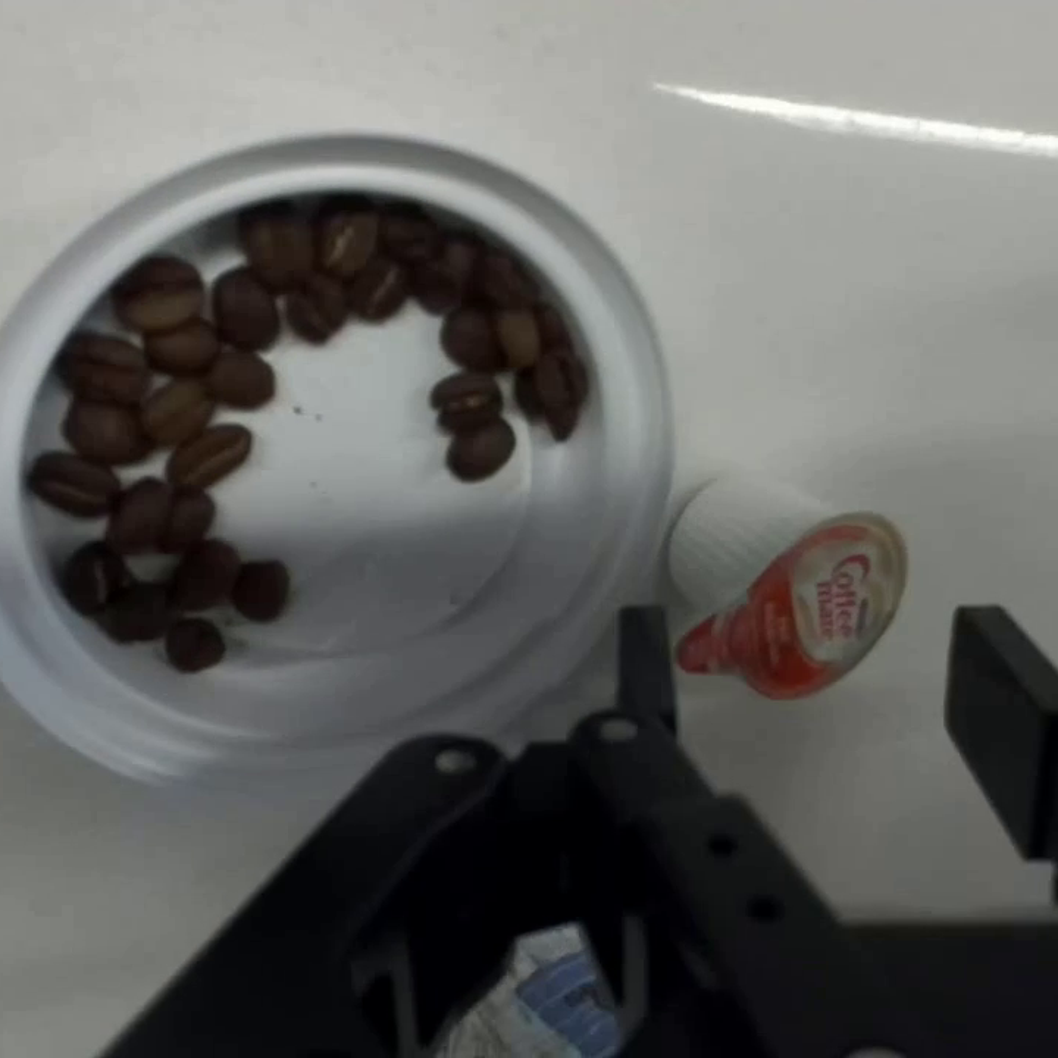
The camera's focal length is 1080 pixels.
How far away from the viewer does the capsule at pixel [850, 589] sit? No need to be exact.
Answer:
Approximately 18 cm
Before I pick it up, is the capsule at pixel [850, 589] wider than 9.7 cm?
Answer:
No
